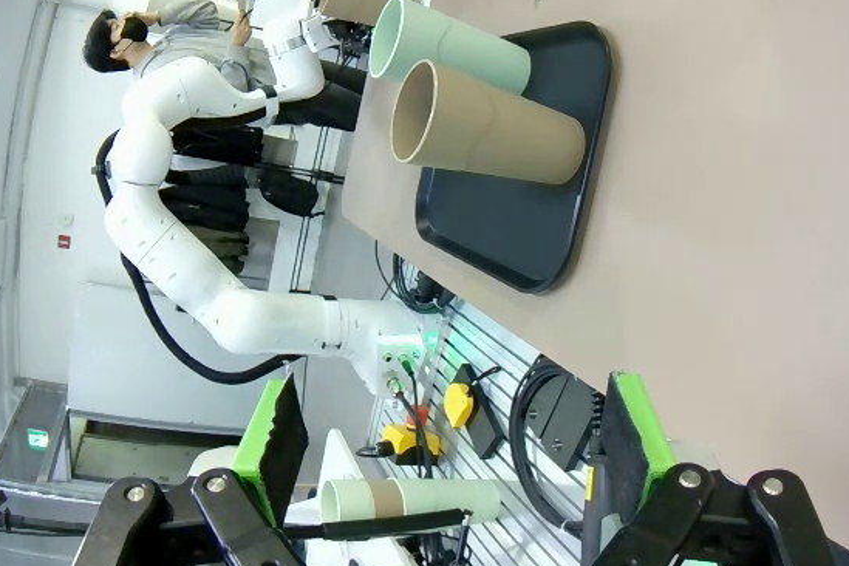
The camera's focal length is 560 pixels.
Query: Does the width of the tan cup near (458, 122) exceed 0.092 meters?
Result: nope
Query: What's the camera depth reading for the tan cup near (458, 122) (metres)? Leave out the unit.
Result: 0.423
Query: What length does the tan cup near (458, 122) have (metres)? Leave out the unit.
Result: 0.169
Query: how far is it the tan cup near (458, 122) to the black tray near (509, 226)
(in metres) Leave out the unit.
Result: 0.189
